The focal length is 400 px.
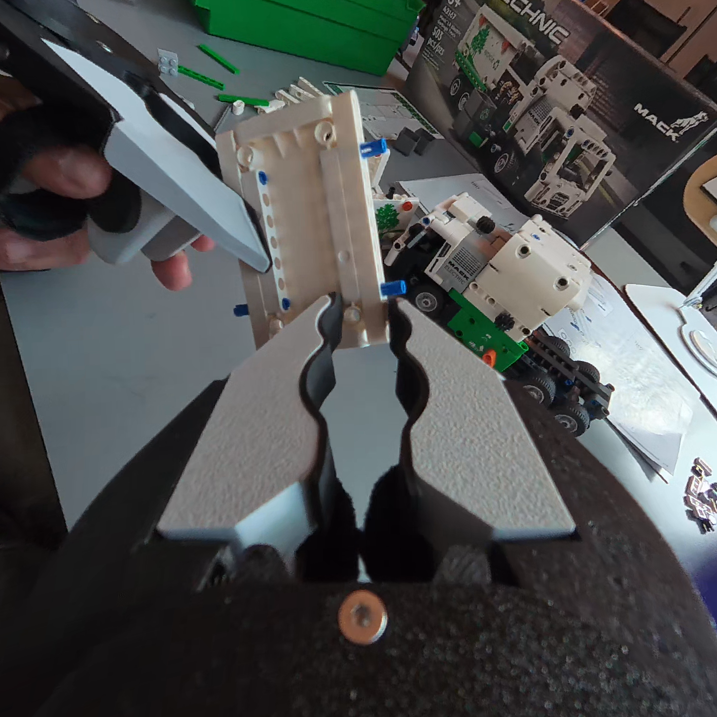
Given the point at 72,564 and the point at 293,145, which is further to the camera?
the point at 293,145

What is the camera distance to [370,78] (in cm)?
56.7

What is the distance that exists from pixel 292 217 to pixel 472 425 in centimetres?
10.7

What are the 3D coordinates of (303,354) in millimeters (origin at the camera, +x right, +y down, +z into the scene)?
(-14, -2, 104)

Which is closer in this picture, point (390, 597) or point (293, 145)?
point (390, 597)

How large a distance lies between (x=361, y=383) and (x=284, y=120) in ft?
0.542

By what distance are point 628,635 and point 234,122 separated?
1.440 ft

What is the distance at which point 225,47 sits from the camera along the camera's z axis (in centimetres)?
44.3

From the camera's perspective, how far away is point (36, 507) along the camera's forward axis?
31.5 centimetres

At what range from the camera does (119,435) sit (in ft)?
0.637

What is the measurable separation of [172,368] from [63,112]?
0.410 ft

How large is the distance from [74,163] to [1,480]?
27.6 centimetres

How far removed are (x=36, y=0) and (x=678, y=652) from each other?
24.5 cm

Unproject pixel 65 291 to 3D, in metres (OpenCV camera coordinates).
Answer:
(-0.160, -0.038, 0.221)

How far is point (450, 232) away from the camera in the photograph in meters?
0.272

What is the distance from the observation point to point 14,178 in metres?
0.139

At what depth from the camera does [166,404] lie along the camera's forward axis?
0.210 m

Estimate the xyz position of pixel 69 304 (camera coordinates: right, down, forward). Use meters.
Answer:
(-0.156, -0.030, 0.218)

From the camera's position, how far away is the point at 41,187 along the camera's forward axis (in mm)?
147

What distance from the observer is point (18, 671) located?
51 millimetres
